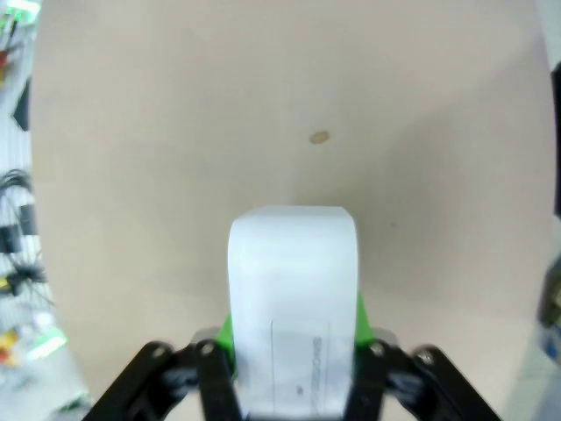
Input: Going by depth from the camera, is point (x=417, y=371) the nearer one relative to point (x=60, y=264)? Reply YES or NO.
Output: YES
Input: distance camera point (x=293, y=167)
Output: 26.7 cm
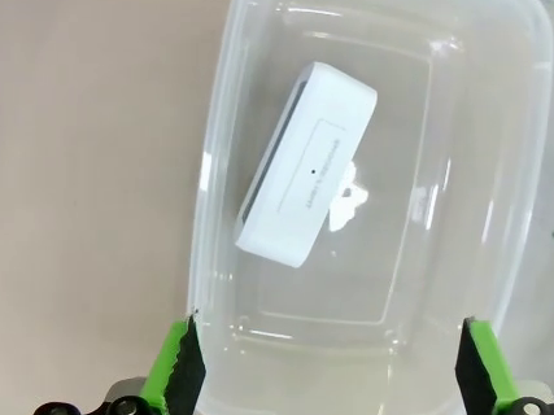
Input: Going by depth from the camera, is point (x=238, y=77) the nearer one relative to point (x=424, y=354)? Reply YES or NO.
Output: YES
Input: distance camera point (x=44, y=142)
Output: 35.2 cm
